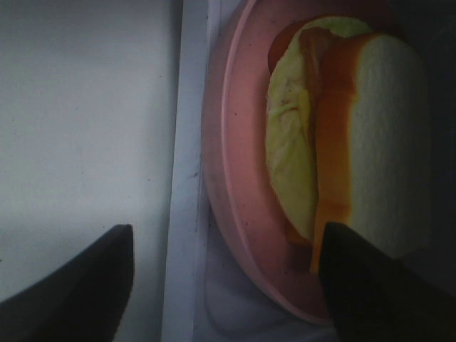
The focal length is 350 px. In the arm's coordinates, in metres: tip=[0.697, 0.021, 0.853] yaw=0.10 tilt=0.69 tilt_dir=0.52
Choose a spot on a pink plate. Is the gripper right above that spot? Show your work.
Pink plate: pixel (249, 215)
Going straight down, the gripper lands at: (110, 196)
Gap right in the image ≈ 0.054 m
Gap up in the image ≈ -0.006 m
Image right, in the arm's axes = (cos(yaw), sin(yaw)) = (cos(0.10), sin(0.10)) = (0.995, 0.100)
Image up, in the arm's axes = (-sin(yaw), cos(yaw)) = (-0.100, 0.995)
Move = gap right · image right + gap up · image up = 0.054 · (0.995, 0.100) + (-0.006) · (-0.100, 0.995) = (0.054, -0.001) m
New position = tip + move = (0.697, 0.021) + (0.054, -0.001) = (0.751, 0.020) m
Distance to move = √(0.054² + (-0.001)²) = 0.054 m
Lined up (within 0.02 m)? 0.054 ≥ 0.02, so no
